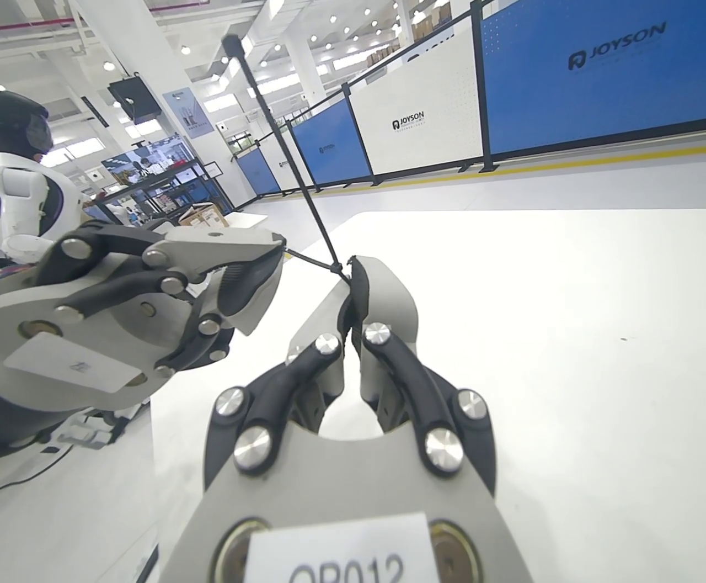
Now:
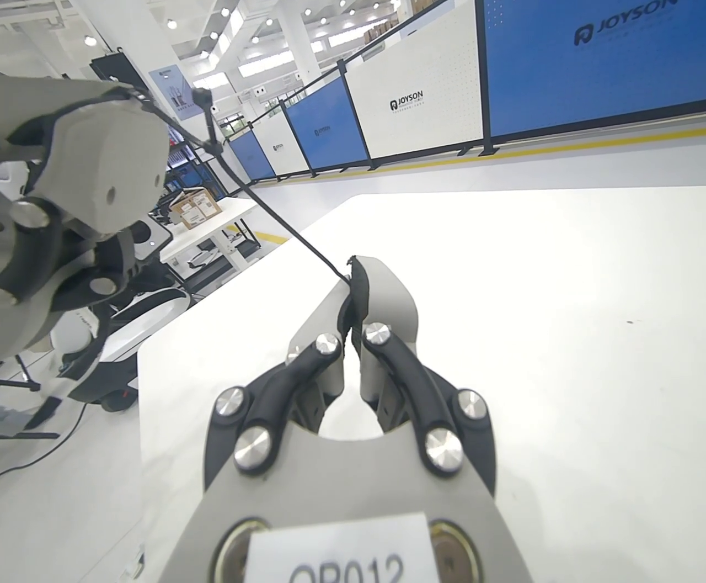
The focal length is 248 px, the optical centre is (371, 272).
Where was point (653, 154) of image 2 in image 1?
[650, 170]
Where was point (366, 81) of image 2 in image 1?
[369, 102]
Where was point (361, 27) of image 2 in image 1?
[364, 51]
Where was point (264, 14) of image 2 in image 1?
[272, 40]
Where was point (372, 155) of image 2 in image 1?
[374, 172]
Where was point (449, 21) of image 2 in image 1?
[448, 48]
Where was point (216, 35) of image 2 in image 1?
[227, 60]
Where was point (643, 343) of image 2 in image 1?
[637, 359]
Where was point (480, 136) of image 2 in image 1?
[480, 153]
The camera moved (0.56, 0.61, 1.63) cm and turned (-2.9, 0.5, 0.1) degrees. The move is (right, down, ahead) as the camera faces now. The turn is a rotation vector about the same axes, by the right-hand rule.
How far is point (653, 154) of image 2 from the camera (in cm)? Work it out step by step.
Same point in image 1: (650, 170)
Lens distortion: small
Corrected for the turn = (650, 170) rotated by (2.9, -0.5, -0.1) degrees = (651, 156)
Shift in x = 651 − 653 = -2 px, too small to triangulate
Estimated depth ≈ 125.5 cm
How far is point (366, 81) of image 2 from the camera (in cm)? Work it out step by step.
Same point in image 1: (369, 102)
Lens distortion: small
Corrected for the turn = (369, 102) rotated by (2.9, -0.5, -0.1) degrees = (366, 83)
Shift in y = 83 − 81 = 2 px, too small to triangulate
Estimated depth ≈ 207.1 cm
